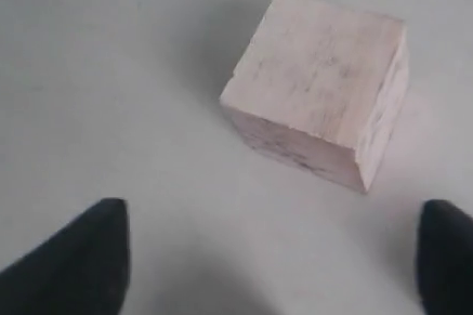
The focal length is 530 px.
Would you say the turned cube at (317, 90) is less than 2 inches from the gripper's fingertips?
no
